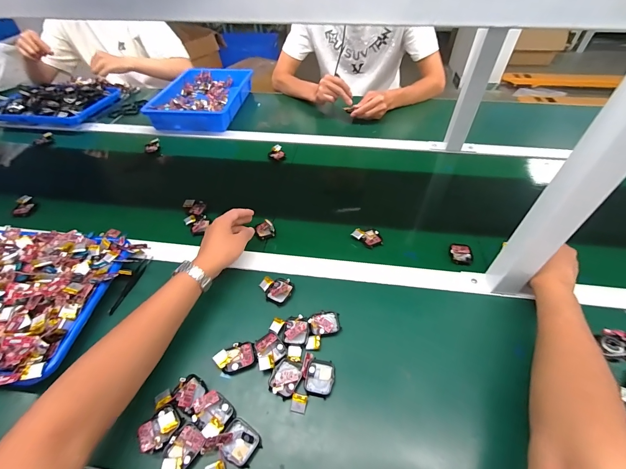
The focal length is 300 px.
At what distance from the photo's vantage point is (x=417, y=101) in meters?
0.968

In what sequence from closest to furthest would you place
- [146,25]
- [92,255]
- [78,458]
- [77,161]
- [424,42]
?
[78,458]
[92,255]
[424,42]
[146,25]
[77,161]

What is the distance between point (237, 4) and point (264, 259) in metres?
0.366

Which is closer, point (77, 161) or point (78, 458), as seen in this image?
point (78, 458)

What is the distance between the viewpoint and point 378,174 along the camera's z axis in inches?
43.05

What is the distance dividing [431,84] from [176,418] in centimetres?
106.3

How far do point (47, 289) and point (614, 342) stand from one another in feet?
2.637

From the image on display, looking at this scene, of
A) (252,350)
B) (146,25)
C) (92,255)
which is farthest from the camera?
(146,25)

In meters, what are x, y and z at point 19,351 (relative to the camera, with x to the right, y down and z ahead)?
(-0.380, 0.151, 0.384)

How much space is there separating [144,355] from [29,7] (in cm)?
41.5

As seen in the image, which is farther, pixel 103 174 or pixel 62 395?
pixel 103 174

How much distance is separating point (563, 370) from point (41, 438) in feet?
1.736

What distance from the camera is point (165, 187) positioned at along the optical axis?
133.9cm

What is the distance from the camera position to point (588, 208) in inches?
13.87

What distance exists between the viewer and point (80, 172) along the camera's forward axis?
120.6cm

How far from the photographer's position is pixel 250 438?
0.356 metres

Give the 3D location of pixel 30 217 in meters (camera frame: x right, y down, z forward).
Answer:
(-0.604, -0.036, 0.634)

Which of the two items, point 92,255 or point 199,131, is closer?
point 92,255

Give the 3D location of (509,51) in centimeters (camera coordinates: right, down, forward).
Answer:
(138.2, -128.8, 208.7)

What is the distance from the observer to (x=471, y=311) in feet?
1.465

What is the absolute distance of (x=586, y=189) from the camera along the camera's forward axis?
0.334 metres

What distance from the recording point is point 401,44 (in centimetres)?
96.3

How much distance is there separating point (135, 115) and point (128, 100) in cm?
11.2
